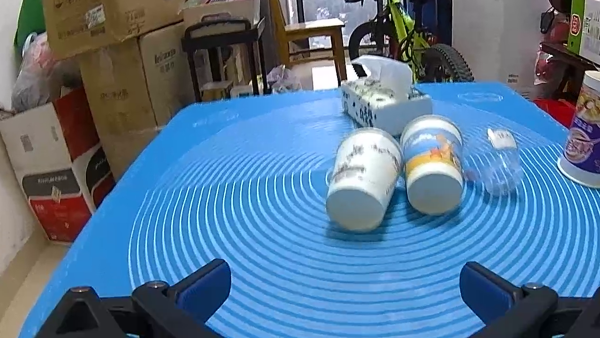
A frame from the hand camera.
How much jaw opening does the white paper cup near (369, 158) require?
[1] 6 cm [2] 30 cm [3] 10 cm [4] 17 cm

[1] 6 cm

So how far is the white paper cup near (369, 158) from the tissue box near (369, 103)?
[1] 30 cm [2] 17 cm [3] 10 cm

[2] 17 cm

